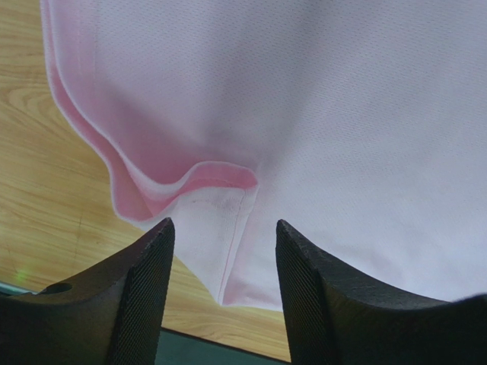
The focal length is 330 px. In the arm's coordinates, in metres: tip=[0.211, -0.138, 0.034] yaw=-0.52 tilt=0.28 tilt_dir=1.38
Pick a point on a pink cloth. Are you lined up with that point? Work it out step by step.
Pink cloth: pixel (339, 115)
Going straight down, the gripper lands at: (231, 181)
Offset right in the image ≈ 0.051 m
Offset up in the image ≈ 0.040 m
Image right, in the arm's axes = (cos(yaw), sin(yaw)) = (cos(-0.52), sin(-0.52)) = (0.868, -0.497)
Image up, in the arm's axes = (-sin(yaw), cos(yaw)) = (0.497, 0.868)
Move = offset right × image right + offset up × image up = 0.051 × (0.868, -0.497) + 0.040 × (0.497, 0.868) = (0.064, 0.009) m
Target = tip + move = (0.211, -0.138) + (0.064, 0.009) = (0.275, -0.129) m
Length of the move = √(0.064² + 0.009²) = 0.065 m
Lined up (within 0.02 m)? 0.065 ≥ 0.02, so no
